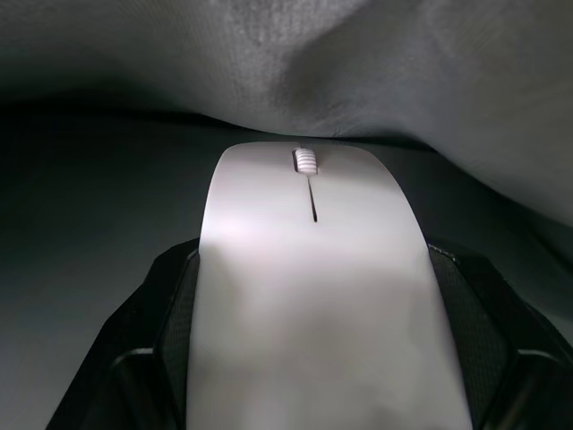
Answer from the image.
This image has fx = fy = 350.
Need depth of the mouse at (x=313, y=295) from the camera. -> Close to 7.7 centimetres.
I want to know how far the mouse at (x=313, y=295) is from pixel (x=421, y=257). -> Roughly 2.9 centimetres.
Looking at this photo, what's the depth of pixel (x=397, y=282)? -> Roughly 8.1 centimetres.
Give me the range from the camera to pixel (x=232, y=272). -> About 7.8 centimetres from the camera.
